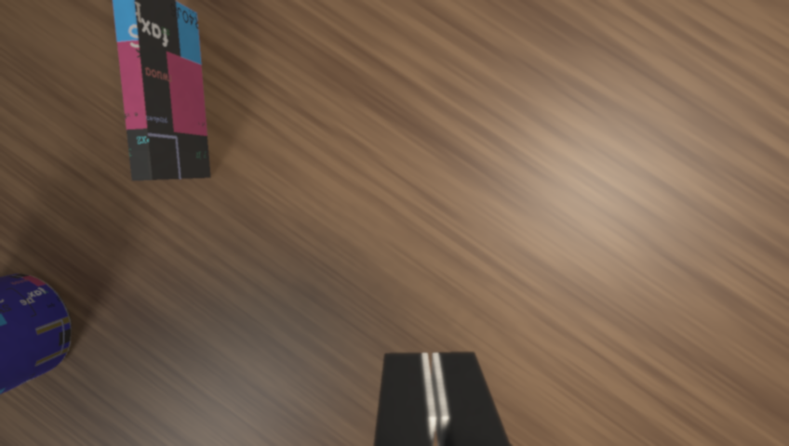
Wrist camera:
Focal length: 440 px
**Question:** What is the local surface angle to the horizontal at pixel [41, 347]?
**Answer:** 90 degrees.

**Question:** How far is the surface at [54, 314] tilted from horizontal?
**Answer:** 90 degrees.

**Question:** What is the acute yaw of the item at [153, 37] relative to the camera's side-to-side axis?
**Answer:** 88 degrees.

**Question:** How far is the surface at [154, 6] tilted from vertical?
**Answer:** 0 degrees.

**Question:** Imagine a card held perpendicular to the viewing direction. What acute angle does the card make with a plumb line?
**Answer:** 78 degrees.

